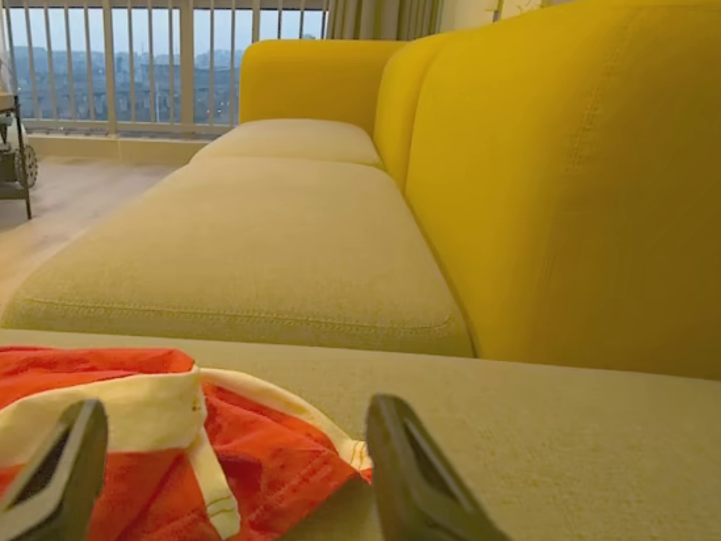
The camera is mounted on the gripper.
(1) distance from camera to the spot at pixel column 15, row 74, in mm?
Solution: 3744
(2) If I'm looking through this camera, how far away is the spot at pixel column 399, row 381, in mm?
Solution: 487
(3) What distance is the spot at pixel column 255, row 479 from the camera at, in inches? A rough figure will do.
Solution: 12
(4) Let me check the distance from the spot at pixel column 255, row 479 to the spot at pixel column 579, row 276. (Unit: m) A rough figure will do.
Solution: 0.45
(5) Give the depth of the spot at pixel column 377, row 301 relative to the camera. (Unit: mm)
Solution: 782
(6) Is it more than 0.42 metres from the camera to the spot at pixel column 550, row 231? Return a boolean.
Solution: True
